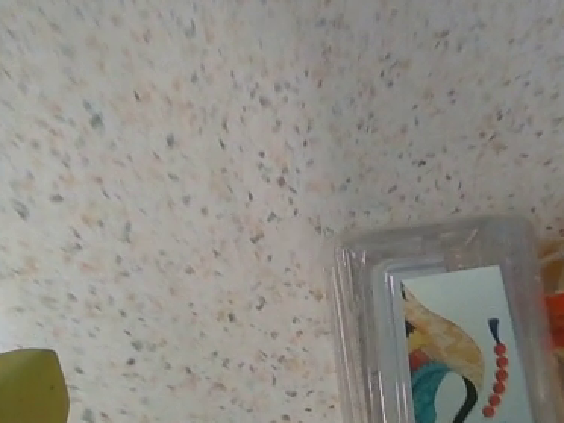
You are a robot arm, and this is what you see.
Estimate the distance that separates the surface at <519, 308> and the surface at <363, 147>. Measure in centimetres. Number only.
8.3

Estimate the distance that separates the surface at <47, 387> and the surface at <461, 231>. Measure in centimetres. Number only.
10.3

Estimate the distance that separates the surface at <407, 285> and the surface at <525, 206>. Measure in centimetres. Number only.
8.4

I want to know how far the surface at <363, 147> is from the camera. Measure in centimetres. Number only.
20.7

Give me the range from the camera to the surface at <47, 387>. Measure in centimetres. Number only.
9.5

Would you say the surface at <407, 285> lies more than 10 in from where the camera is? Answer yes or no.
no

